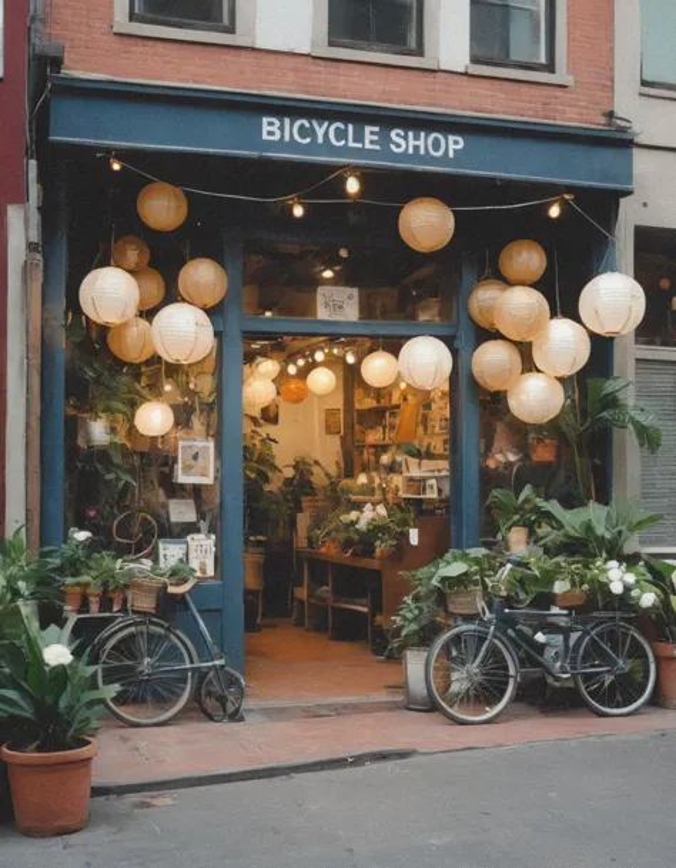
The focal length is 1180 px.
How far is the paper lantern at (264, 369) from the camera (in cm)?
1396.9
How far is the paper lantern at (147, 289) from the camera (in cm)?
1026.6
